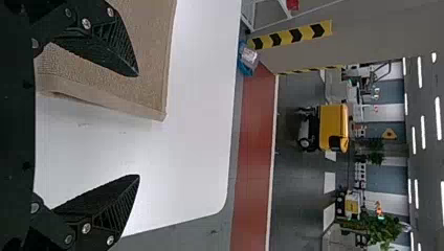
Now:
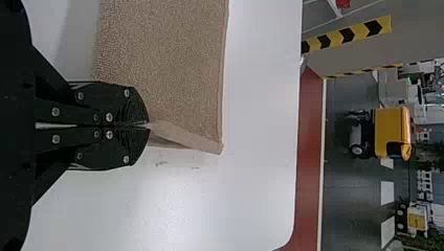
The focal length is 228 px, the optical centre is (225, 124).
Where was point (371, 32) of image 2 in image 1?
[315, 34]
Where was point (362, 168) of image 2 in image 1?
[309, 160]
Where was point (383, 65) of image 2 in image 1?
[326, 65]
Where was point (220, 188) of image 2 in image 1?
[150, 155]
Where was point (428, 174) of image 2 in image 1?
[363, 165]
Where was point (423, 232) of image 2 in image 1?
[356, 215]
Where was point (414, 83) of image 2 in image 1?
[354, 85]
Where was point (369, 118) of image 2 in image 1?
[315, 114]
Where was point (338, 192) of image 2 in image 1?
[287, 182]
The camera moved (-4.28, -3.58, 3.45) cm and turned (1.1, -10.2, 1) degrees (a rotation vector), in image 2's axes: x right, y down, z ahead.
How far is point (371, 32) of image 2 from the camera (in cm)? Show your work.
Match in image 1: (315, 34)
Lens distortion: small
Without the rotation = (315, 34) rotated by (-1.1, 10.2, -1) degrees = (363, 29)
Parallax in x = 363 - 371 = -8 px, too small to triangulate
Depth: about 180.0 cm
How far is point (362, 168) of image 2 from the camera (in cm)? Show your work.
Match in image 1: (309, 160)
Lens distortion: small
Without the rotation = (309, 160) rotated by (-1.1, 10.2, -1) degrees = (360, 166)
Parallax in x = 360 - 362 = -2 px, too small to triangulate
Depth: about 428.6 cm
